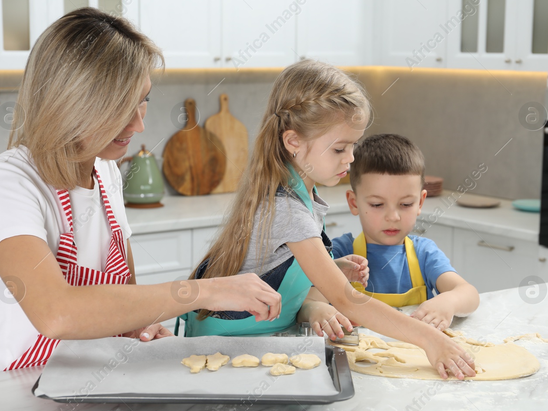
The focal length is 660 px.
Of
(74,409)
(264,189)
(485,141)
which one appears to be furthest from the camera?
(485,141)

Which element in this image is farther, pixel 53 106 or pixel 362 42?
pixel 362 42

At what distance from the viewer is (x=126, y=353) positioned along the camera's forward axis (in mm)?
1029

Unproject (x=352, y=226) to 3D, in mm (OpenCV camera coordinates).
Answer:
(370, 98, 3124)

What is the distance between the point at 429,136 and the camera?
11.6 feet

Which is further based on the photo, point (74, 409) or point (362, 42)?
point (362, 42)

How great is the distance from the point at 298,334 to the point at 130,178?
1825mm

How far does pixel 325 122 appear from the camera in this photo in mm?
1316

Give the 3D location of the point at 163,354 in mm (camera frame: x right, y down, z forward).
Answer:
(-172, 232, 1032)

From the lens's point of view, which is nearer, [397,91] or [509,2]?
[509,2]

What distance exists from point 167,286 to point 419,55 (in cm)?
241

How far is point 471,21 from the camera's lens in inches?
115

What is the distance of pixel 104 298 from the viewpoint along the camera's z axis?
989mm

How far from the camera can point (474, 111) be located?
3280mm

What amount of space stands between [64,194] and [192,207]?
180cm

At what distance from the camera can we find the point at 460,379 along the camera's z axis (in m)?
1.03

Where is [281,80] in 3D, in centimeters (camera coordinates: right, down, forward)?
(1, -26, 138)

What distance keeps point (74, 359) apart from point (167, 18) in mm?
2033

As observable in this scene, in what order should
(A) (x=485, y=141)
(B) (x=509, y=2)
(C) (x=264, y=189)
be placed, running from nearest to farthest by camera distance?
(C) (x=264, y=189)
(B) (x=509, y=2)
(A) (x=485, y=141)

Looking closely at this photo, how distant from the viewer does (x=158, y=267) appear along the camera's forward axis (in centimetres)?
267

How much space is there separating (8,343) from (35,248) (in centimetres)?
24

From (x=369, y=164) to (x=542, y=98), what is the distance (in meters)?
1.67

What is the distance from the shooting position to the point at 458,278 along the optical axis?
58.7 inches
